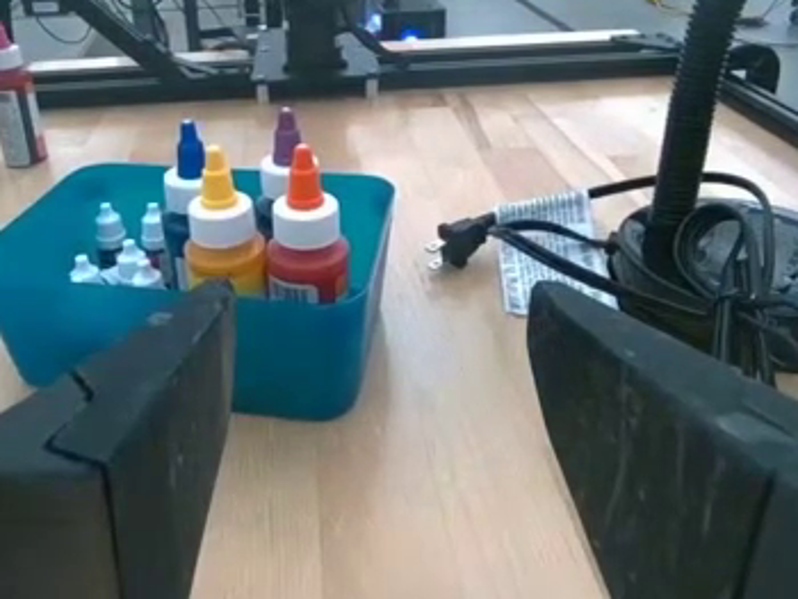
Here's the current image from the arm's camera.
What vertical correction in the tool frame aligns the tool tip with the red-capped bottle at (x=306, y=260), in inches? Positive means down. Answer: 2.6
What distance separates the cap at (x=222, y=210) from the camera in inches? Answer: 11.6
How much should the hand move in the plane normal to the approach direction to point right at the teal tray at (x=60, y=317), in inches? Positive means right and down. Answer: [-4.6, 3.7]
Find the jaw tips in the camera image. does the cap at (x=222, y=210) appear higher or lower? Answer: higher
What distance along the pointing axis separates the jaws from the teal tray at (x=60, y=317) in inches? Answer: 7.1
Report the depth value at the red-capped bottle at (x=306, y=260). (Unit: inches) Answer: 11.7
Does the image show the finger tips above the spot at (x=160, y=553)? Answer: yes
